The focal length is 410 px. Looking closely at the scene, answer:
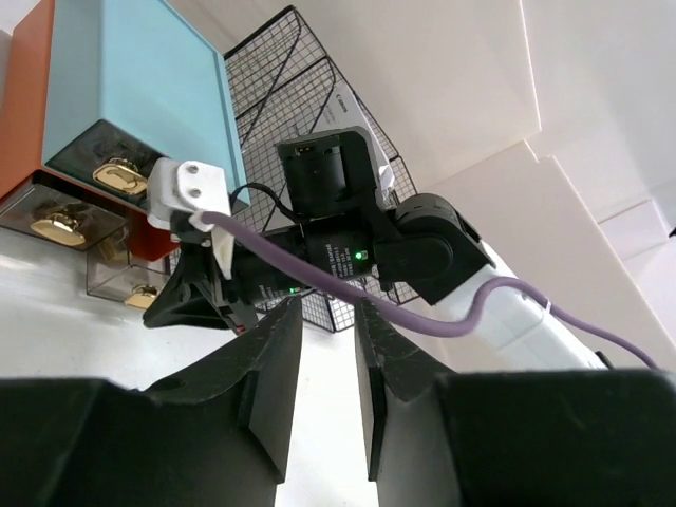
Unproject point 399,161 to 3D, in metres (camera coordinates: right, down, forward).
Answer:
(0.135, -0.226, 0.950)

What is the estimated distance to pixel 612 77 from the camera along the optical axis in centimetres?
87.7

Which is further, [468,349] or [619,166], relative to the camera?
[619,166]

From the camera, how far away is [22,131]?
0.34 m

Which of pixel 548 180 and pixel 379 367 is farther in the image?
pixel 548 180

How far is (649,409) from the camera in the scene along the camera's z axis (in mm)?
31

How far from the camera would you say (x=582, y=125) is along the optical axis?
988 millimetres

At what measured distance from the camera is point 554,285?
0.86 meters

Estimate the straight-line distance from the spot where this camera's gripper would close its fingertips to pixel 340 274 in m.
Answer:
0.17

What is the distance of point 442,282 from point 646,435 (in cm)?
28.0

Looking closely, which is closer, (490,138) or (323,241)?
(323,241)

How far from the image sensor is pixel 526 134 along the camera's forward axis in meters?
0.97

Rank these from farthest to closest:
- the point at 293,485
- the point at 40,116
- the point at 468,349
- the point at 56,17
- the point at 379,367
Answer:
the point at 468,349 → the point at 293,485 → the point at 56,17 → the point at 40,116 → the point at 379,367

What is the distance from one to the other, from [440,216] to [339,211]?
2.90 inches

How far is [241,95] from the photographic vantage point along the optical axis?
679 mm

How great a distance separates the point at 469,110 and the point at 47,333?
83.0cm

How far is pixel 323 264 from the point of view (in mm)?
316

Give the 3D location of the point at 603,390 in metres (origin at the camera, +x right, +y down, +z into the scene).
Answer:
(0.021, 0.010, 0.032)

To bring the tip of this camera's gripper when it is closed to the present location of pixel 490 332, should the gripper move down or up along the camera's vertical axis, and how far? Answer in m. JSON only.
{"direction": "down", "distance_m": 0.041}

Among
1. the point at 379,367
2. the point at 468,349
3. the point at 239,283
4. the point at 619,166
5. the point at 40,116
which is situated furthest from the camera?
the point at 619,166

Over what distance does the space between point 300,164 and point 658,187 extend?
1504mm

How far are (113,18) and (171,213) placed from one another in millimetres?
224

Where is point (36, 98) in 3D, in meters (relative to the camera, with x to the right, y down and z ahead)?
(-0.258, -0.136, 0.347)

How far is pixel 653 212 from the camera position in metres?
1.49

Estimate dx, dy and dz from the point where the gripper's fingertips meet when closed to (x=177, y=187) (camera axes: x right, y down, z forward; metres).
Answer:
(-0.090, -0.059, 0.093)

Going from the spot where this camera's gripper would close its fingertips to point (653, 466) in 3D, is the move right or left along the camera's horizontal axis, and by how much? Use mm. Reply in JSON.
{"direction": "right", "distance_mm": 28}

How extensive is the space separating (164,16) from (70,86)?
0.523 feet
